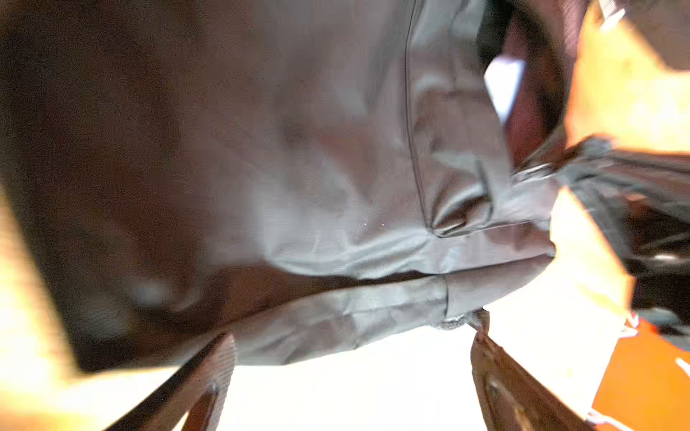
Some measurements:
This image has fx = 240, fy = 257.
Q1. Range to the spot at pixel x=510, y=417?
A1. about 76 mm

Q2. Which sits further from the lens, the spot at pixel x=586, y=51 or the spot at pixel x=403, y=99?
A2. the spot at pixel x=586, y=51

Q3. The spot at pixel x=491, y=375 and the spot at pixel x=83, y=28: which one is nearer to the camera?
A3. the spot at pixel x=491, y=375

Q4. Say the depth of the spot at pixel x=455, y=200.
A4. about 186 mm

Q5. How far does the spot at pixel x=508, y=362 lie from the point of view of this shot?
A5. about 77 mm

